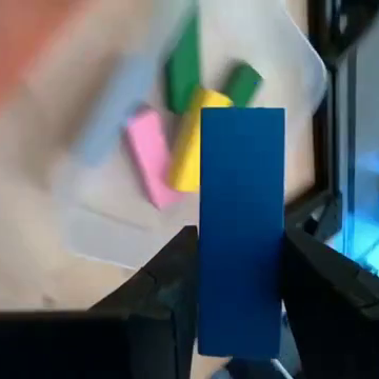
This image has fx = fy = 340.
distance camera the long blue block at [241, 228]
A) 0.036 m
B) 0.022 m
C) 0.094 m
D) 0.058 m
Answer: C
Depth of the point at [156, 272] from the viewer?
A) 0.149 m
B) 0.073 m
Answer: B
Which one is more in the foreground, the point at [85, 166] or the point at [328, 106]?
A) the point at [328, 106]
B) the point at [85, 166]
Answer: B
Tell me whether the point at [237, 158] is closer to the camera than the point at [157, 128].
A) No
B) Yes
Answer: B
